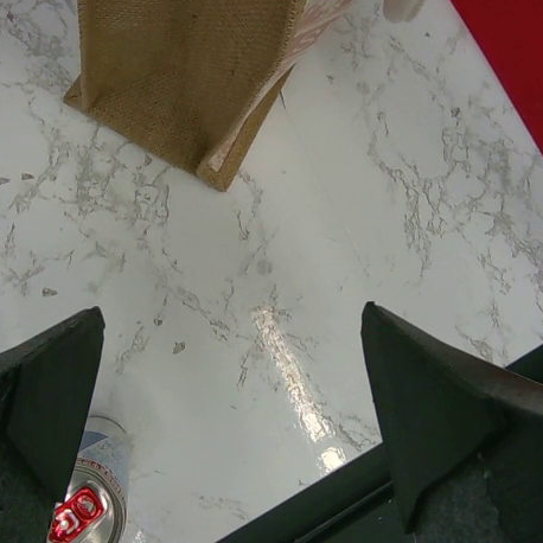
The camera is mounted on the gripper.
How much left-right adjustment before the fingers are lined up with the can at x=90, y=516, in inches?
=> For the can at x=90, y=516: 2.4 in to the left.
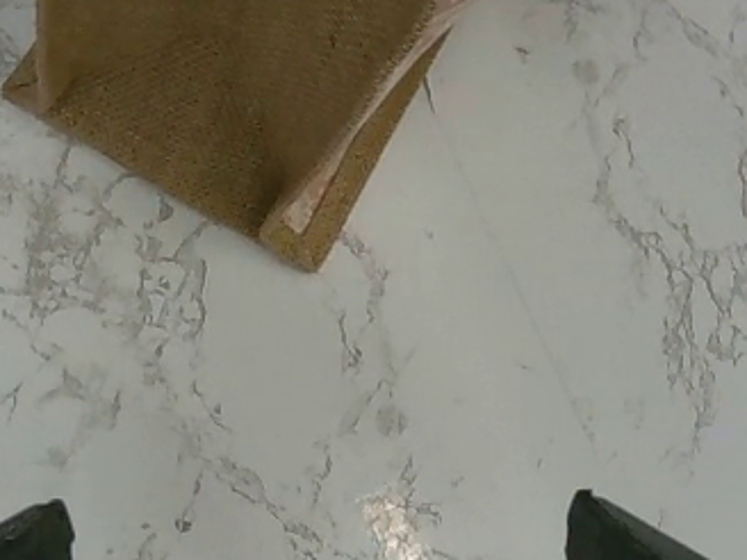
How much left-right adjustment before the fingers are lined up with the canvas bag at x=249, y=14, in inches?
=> For the canvas bag at x=249, y=14: 0.9 in to the left.
